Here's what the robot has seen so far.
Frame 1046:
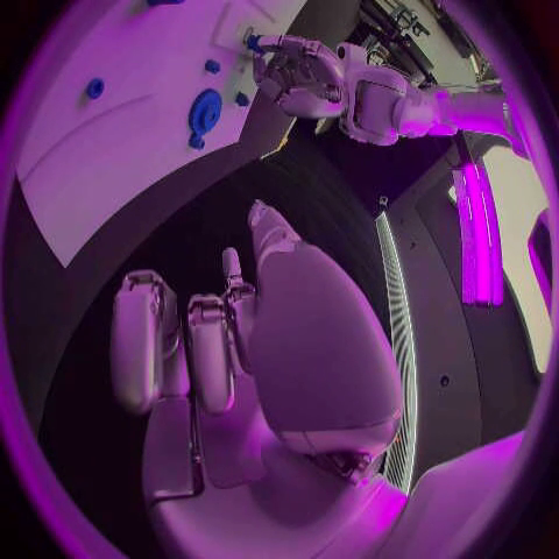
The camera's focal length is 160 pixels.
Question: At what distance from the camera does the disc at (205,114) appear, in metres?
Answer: 0.17

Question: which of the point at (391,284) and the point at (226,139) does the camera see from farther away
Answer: point at (391,284)

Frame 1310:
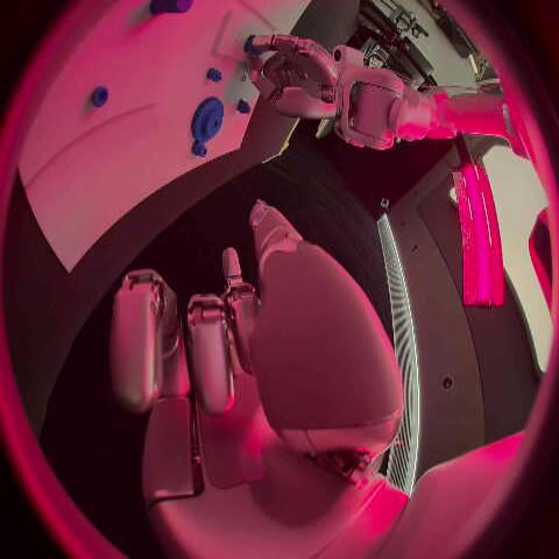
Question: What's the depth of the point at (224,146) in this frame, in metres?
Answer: 0.28

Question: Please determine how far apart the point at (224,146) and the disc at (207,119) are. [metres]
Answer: 0.12

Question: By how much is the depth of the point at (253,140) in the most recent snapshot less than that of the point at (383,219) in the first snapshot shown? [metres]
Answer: 1.81

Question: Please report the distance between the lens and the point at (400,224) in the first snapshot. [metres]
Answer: 1.79

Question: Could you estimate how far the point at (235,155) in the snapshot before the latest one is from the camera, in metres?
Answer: 0.39

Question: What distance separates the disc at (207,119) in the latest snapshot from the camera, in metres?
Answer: 0.17

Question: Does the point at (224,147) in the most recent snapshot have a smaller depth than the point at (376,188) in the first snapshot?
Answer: Yep.

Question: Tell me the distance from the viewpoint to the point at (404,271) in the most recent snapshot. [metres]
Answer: 1.47

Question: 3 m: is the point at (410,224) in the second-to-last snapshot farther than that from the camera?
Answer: Nope.

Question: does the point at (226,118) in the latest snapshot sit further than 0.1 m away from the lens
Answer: Yep.

